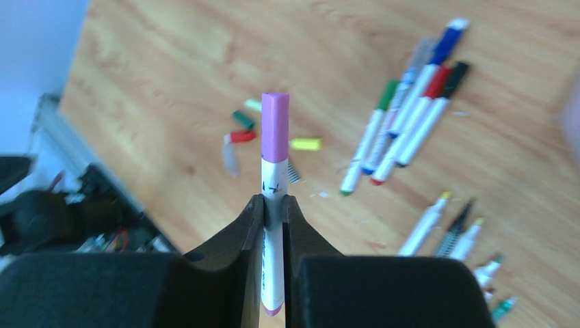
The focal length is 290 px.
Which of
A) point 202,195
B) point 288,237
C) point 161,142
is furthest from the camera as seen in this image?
point 161,142

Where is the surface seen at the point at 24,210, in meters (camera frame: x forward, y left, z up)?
(0.361, 0.325, -0.060)

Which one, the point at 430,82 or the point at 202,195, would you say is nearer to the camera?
the point at 430,82

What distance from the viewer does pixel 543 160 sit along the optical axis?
233mm

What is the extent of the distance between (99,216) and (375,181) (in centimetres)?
39.9

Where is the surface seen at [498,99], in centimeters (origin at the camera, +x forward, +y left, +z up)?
(24.4, -17.7, 5.3)

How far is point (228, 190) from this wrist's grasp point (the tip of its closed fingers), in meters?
0.246

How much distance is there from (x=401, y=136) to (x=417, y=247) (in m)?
0.106

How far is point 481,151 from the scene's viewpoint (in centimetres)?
25.3

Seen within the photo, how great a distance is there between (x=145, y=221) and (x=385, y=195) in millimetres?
366

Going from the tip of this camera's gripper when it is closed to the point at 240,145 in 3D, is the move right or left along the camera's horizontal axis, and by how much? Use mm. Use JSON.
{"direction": "left", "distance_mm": 53}

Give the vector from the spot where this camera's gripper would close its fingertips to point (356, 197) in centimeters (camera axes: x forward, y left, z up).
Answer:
(15.8, -7.8, -1.8)

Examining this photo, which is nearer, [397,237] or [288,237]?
[288,237]

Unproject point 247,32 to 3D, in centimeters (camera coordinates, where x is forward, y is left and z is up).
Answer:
(35.4, 4.7, 15.7)

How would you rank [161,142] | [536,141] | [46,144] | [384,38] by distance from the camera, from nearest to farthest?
[536,141], [384,38], [161,142], [46,144]

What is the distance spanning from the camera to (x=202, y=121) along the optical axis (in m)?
0.397

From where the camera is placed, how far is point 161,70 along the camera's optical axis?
42.7cm

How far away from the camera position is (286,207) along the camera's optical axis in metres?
0.121

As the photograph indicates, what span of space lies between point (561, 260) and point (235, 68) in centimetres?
36.9

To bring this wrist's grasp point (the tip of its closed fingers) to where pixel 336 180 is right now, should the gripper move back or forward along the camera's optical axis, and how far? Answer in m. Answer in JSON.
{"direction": "forward", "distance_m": 0.166}

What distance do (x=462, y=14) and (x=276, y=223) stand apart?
0.263 m

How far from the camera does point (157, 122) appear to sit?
1.438 feet

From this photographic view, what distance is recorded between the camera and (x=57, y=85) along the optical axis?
595 mm

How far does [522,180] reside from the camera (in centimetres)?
24.1

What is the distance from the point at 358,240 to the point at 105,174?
438 millimetres

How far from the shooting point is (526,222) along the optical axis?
0.792 feet

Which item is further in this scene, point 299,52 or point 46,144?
point 46,144
